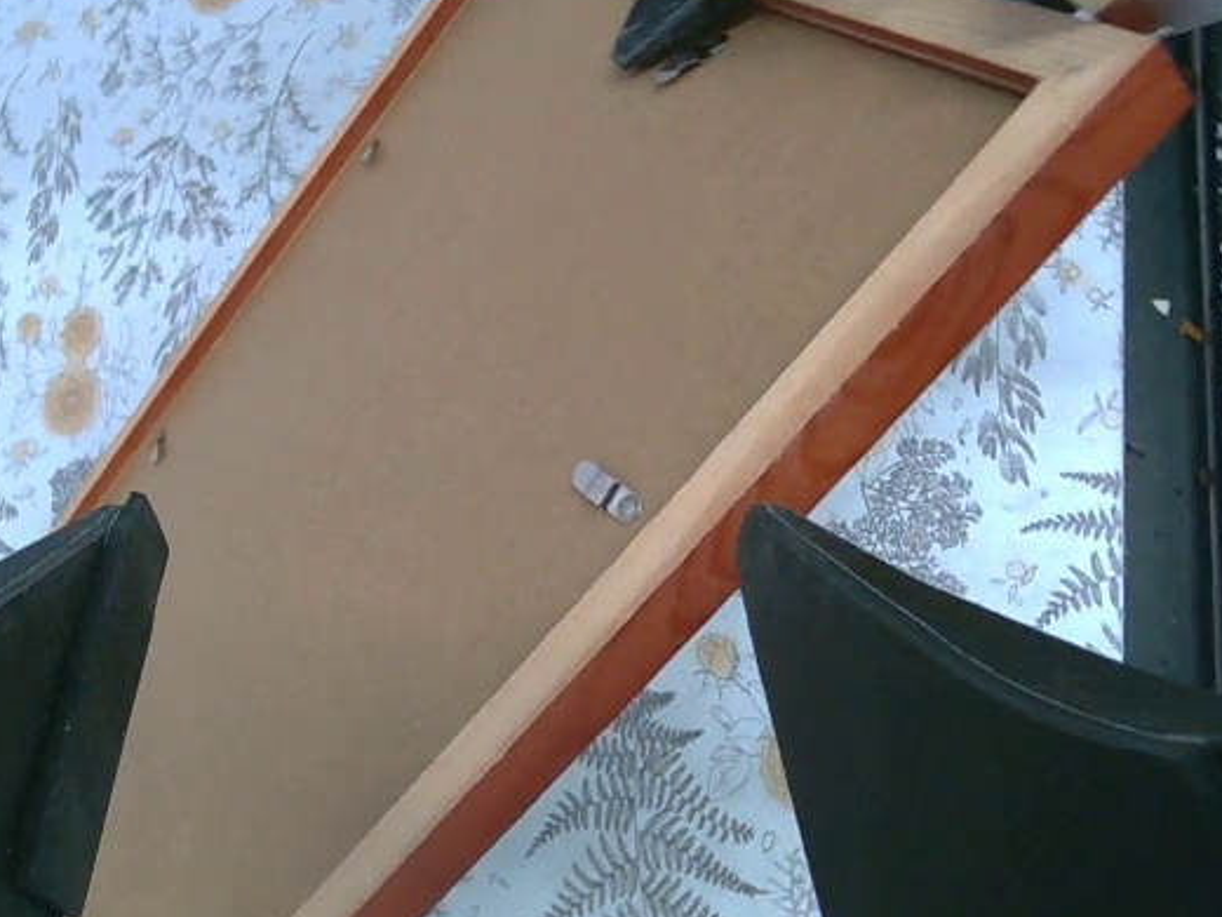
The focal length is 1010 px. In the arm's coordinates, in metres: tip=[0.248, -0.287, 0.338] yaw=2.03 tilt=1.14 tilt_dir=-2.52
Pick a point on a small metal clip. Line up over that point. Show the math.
Small metal clip: pixel (593, 483)
Spot straight below the gripper: (583, 563)
Gap right in the picture ≈ 0.001 m
Gap up in the picture ≈ 0.020 m
Picture right, in the arm's axes = (cos(yaw), sin(yaw)) = (cos(2.03), sin(2.03)) = (-0.443, 0.896)
Picture up, in the arm's axes = (-sin(yaw), cos(yaw)) = (-0.896, -0.443)
Move = gap right * picture right + gap up * picture up = 0.001 * (-0.443, 0.896) + 0.020 * (-0.896, -0.443) = (-0.018, -0.008) m
Target = tip + move = (0.248, -0.287) + (-0.018, -0.008) = (0.230, -0.295) m
Distance to move = sqrt((-0.018)^2 + (-0.008)^2) = 0.01970 m
Already lined up (within 0.02 m)? 0.01970 < 0.02, so yes
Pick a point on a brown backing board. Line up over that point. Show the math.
Brown backing board: pixel (607, 266)
Spot straight below the gripper: (583, 563)
Gap right in the picture ≈ 0.002 m
Gap up in the picture ≈ 0.085 m
Picture right, in the arm's axes = (cos(yaw), sin(yaw)) = (cos(2.03), sin(2.03)) = (-0.443, 0.896)
Picture up, in the arm's axes = (-sin(yaw), cos(yaw)) = (-0.896, -0.443)
Move = gap right * picture right + gap up * picture up = 0.002 * (-0.443, 0.896) + 0.085 * (-0.896, -0.443) = (-0.077, -0.036) m
Target = tip + move = (0.248, -0.287) + (-0.077, -0.036) = (0.171, -0.323) m
Distance to move = sqrt((-0.077)^2 + (-0.036)^2) = 0.085 m
Already lined up (within 0.02 m)? 0.085 >= 0.02, so no
